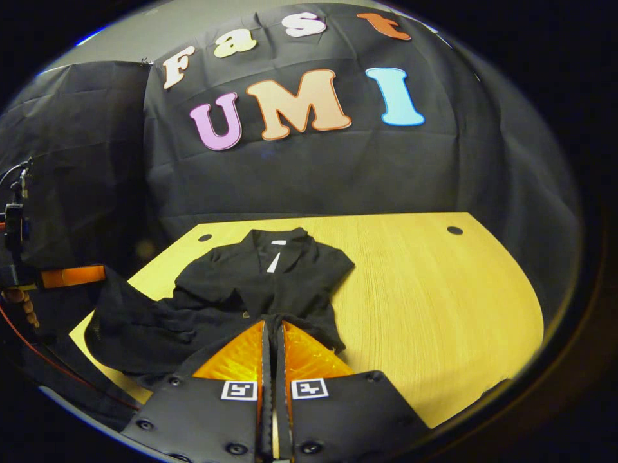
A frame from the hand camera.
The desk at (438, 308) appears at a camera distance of 294 mm.
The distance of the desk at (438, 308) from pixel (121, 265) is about 1360 mm.
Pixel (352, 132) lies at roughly 698 mm from the camera.
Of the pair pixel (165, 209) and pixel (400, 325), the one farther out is pixel (165, 209).
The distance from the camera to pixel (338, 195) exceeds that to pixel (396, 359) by 600 mm.
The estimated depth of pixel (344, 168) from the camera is 769 mm.
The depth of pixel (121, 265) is 813 mm.
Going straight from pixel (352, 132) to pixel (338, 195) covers 284 mm.
